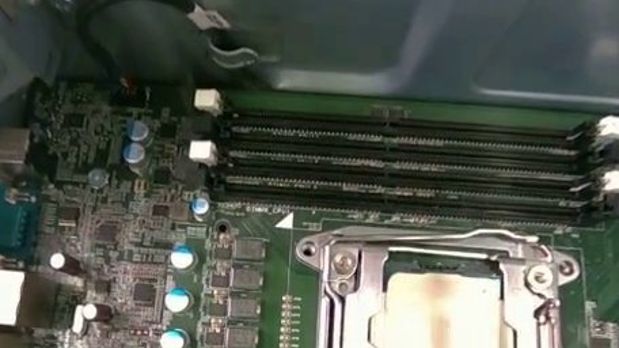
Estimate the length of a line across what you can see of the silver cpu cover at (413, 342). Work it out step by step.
Real size ~ 8.2 cm
Opposite edges: (317, 340), (559, 345)
Apparent size = sqrt((559 - 317)**2 + (345 - 340)**2) = 242 px
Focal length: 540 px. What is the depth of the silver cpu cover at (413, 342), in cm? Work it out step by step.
Depth = focal length * real size / apparent size = 540 * 8.2 / 242 = 18.3 cm
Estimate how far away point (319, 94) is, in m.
0.213
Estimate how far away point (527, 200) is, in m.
0.199
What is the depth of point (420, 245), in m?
0.194
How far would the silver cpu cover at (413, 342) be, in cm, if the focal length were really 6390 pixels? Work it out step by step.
Depth = focal length * real size / apparent size = 6390 * 8.2 / 242 = 216.5 cm
